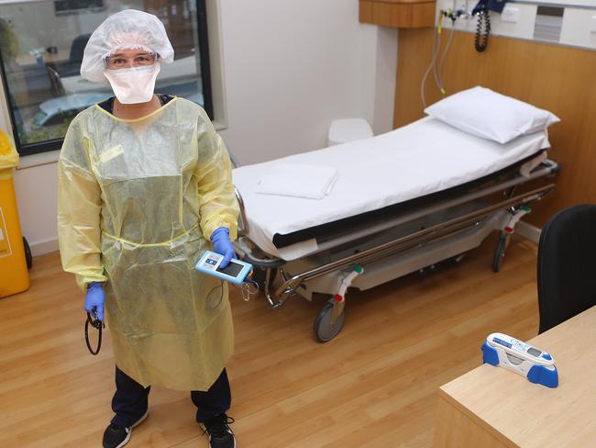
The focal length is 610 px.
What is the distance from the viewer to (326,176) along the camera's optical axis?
108 inches

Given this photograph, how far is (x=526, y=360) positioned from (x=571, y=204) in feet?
6.94

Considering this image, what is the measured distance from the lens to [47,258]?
3498 millimetres

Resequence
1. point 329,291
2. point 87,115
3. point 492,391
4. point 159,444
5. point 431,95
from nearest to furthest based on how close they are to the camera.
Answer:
1. point 492,391
2. point 87,115
3. point 159,444
4. point 329,291
5. point 431,95

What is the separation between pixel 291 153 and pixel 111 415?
7.61ft

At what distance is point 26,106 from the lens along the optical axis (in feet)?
11.6

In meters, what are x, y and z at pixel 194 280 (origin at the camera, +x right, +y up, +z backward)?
(-0.33, -0.18, -1.95)

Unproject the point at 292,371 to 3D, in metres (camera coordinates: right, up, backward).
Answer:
(-0.02, -0.63, -2.60)

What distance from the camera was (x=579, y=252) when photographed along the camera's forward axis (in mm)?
1757

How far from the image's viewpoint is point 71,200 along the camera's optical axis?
1815 millimetres

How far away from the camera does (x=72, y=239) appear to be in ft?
6.03

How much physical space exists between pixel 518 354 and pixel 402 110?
306 centimetres

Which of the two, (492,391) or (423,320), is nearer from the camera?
(492,391)

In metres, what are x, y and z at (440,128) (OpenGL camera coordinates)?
(0.77, 0.51, -3.31)

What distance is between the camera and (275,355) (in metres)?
2.69

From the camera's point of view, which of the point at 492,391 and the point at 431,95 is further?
the point at 431,95

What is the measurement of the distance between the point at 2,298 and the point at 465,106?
260 centimetres

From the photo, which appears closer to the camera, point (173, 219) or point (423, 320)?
point (173, 219)

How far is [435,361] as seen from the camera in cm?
264

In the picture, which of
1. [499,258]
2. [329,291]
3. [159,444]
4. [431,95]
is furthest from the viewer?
[431,95]

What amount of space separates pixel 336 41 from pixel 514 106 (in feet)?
4.77

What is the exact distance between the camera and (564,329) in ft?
5.45

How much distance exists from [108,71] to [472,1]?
8.19ft
